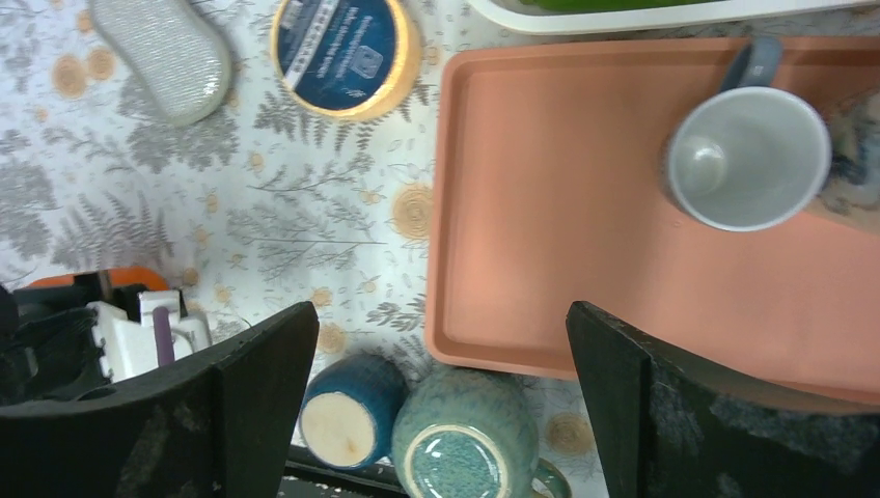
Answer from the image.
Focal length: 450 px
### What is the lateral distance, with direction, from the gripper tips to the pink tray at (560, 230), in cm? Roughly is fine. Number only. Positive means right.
9

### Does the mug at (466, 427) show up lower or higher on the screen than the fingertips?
lower

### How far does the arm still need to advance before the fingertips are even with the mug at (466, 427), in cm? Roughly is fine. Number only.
2

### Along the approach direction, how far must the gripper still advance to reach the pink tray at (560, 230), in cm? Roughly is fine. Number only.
14

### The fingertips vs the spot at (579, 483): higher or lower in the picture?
higher

